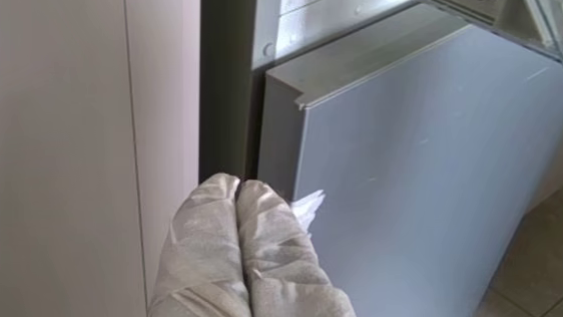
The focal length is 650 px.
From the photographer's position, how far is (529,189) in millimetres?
1089

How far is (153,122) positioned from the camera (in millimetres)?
528

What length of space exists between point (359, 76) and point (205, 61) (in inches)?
5.07

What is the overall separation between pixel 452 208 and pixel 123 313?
453mm

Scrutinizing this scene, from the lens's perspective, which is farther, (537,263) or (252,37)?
(537,263)

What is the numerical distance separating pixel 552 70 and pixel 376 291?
33.8 centimetres

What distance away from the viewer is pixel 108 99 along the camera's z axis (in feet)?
1.567

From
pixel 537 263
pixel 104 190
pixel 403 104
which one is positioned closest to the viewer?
pixel 104 190

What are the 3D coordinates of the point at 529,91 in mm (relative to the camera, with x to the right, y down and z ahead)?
(288, -75, 847)

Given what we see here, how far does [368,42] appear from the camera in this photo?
606mm

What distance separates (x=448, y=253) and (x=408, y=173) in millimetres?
294

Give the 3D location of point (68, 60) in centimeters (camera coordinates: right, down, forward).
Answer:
(-14.3, -6.6, 43.3)

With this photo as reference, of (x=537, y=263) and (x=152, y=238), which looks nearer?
(x=152, y=238)

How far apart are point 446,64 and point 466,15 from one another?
154mm

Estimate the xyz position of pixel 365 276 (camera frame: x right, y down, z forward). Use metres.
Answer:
(0.095, 0.139, 0.785)

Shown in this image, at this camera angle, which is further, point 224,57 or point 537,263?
point 537,263

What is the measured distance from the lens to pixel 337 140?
0.577 meters

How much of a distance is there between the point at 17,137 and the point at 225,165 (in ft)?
0.747

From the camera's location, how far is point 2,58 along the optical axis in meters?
0.394

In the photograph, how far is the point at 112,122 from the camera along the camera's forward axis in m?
0.492

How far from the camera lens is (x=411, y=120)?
65.6 centimetres

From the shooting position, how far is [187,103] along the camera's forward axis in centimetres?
54.9

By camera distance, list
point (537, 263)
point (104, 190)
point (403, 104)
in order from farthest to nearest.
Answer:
point (537, 263) → point (403, 104) → point (104, 190)
